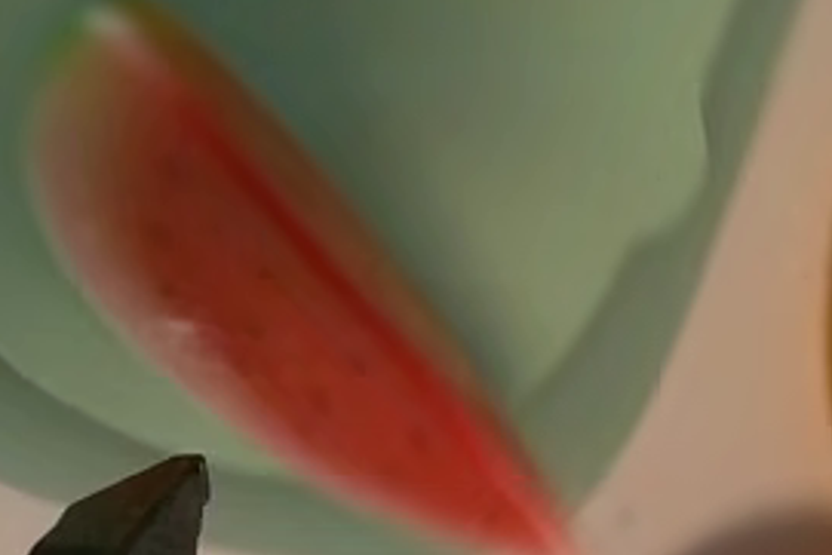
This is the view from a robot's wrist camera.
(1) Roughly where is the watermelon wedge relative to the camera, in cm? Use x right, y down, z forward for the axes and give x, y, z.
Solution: [-4.6, -3.6, 23.3]
